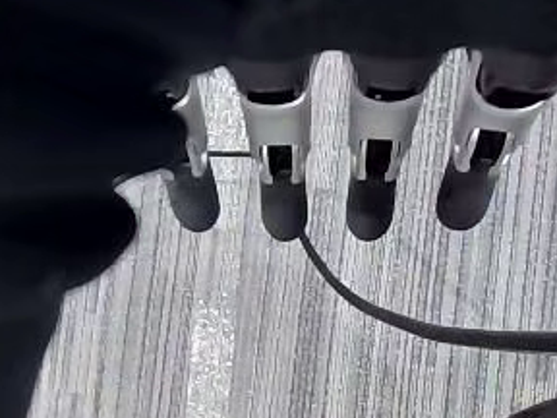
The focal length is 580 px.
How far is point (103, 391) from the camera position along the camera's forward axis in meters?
0.665

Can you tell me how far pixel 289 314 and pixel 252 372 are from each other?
0.247 feet

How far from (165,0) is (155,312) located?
25.17 inches

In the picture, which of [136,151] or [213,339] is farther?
[213,339]

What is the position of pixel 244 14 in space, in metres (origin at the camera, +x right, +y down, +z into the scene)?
(-0.004, -0.020, 0.065)

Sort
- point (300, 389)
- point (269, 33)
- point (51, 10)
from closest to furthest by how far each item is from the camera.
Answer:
point (51, 10) < point (269, 33) < point (300, 389)

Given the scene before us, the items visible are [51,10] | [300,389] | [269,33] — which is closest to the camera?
[51,10]

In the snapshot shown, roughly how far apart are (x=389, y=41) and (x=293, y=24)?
1.4 centimetres

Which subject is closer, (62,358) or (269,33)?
(269,33)

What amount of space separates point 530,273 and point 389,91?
1.634 ft

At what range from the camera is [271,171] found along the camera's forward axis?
172 mm

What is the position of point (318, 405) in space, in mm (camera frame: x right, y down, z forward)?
(42, 203, 583)

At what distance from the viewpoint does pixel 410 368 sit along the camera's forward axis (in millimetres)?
566

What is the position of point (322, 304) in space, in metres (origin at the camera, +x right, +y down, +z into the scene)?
(0.046, 0.101, 0.609)

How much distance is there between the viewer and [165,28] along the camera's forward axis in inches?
2.26

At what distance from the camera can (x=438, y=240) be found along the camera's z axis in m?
0.596

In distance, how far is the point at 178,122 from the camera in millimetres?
66

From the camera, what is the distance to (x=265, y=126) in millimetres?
148

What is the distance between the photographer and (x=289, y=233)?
7.42 inches

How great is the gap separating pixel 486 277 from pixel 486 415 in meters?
0.133

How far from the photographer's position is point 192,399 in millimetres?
628

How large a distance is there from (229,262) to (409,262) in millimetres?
196

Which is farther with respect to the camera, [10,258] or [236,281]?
[236,281]
